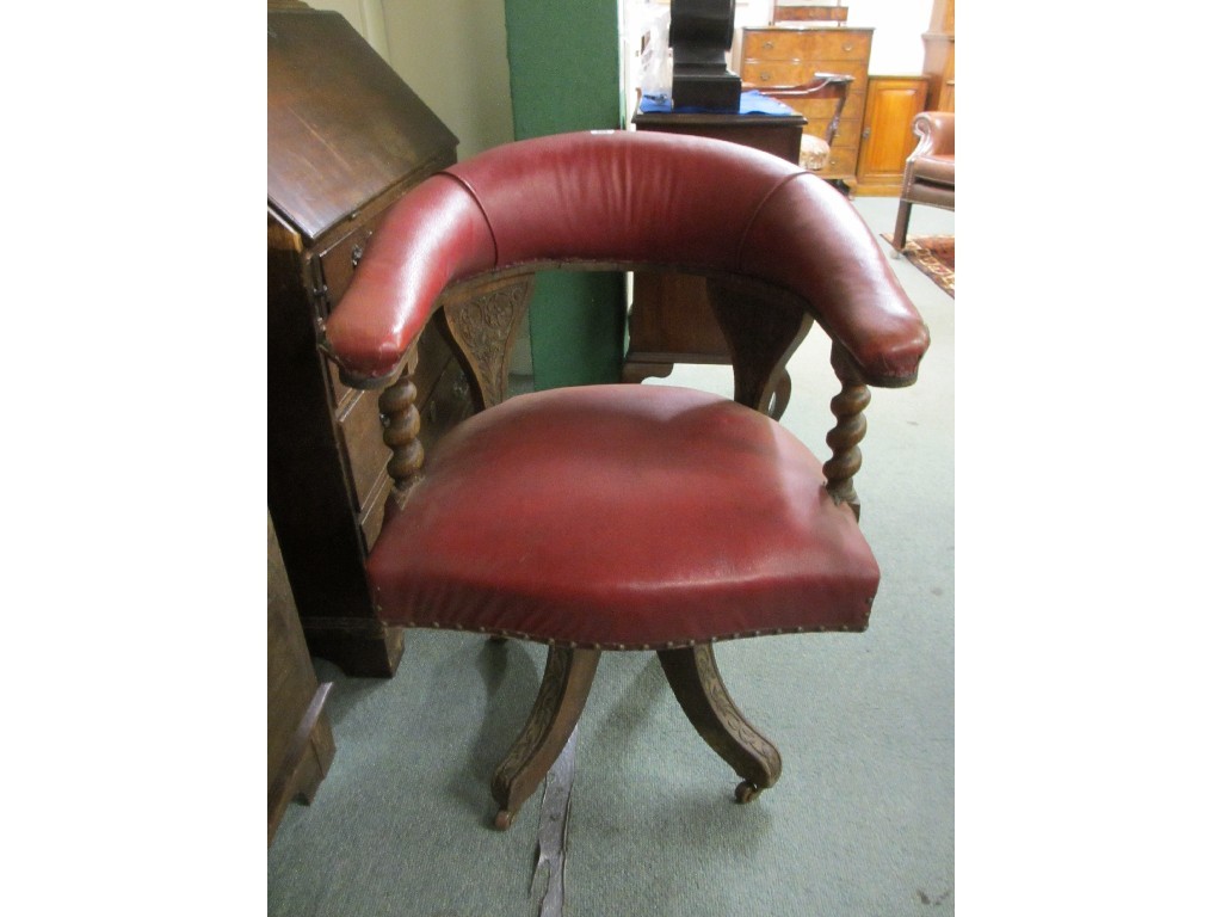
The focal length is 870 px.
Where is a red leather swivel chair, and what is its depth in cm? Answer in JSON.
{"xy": [623, 454], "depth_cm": 100.6}
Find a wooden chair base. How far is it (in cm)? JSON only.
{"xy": [571, 705], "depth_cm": 111.4}
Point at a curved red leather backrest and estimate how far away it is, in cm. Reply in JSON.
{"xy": [628, 229], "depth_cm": 115.8}
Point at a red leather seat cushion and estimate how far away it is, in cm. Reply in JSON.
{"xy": [624, 524], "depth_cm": 90.7}
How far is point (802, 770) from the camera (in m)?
1.23
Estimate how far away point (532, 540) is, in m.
0.90
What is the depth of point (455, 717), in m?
1.31
